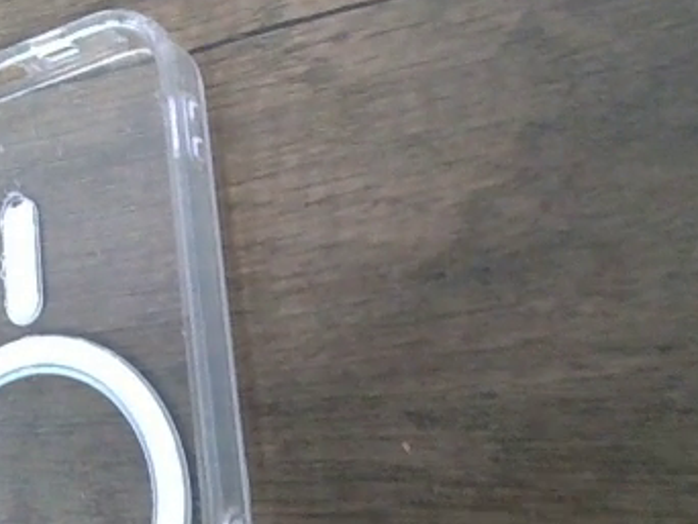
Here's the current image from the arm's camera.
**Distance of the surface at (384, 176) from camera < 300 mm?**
yes

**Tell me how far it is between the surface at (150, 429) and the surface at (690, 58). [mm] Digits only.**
92

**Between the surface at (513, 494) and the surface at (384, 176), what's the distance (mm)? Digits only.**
48

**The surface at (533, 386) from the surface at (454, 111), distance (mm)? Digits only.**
41

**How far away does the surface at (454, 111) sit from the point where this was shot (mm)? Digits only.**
119

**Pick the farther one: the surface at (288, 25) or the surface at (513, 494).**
surface at (288, 25)

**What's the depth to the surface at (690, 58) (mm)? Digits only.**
111

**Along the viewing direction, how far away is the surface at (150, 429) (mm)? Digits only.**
120

